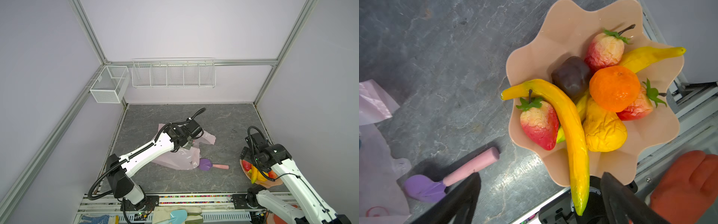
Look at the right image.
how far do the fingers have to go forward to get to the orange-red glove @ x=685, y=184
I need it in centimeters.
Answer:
8.8 centimeters
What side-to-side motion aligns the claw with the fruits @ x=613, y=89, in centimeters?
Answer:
9.2 centimeters to the right
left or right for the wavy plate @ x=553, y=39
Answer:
Right
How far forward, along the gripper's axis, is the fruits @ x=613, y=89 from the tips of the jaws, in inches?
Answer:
3.5 inches
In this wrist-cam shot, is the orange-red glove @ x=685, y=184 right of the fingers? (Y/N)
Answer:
Y
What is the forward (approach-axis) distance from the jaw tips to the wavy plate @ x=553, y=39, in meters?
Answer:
0.158 meters
